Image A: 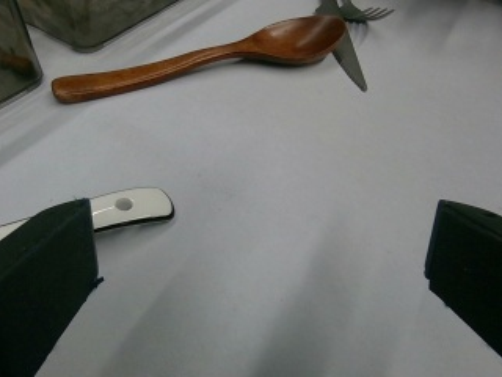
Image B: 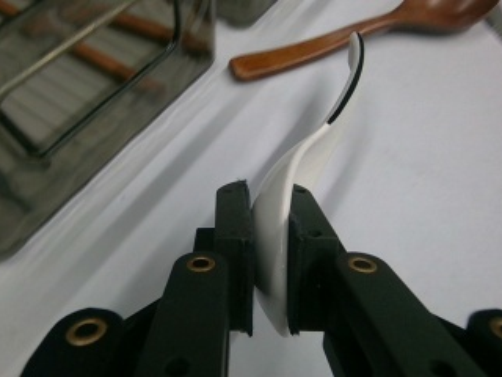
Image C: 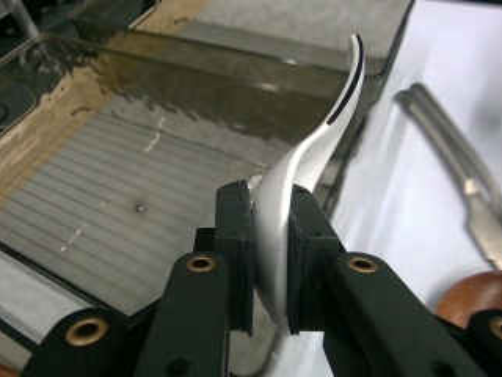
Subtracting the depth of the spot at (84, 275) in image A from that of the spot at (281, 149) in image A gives 97mm.
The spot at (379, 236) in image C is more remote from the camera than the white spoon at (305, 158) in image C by 108mm.
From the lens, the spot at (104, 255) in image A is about 126mm away.
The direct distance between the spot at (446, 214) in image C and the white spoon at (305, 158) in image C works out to 166mm.
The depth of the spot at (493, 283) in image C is 194mm.
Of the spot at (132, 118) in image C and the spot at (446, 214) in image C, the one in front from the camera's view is the spot at (446, 214) in image C.
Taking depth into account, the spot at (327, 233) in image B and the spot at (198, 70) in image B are 132mm apart.
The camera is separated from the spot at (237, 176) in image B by 157mm.
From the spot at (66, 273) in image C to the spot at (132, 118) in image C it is 148mm.
